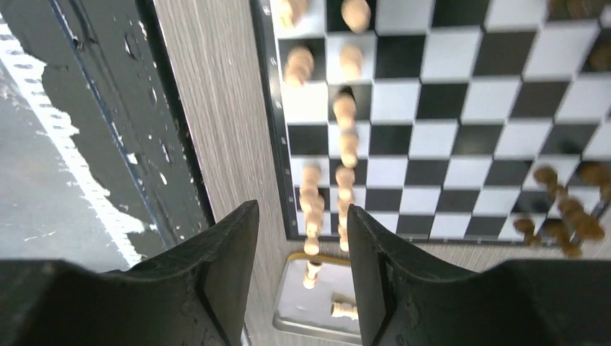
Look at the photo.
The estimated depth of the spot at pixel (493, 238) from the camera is 0.296 m.
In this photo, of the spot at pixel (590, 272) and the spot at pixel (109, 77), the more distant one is the spot at pixel (109, 77).
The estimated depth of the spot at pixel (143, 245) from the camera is 0.377 m.
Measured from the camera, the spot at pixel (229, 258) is 0.094 m away.
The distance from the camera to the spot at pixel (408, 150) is 0.244 m.
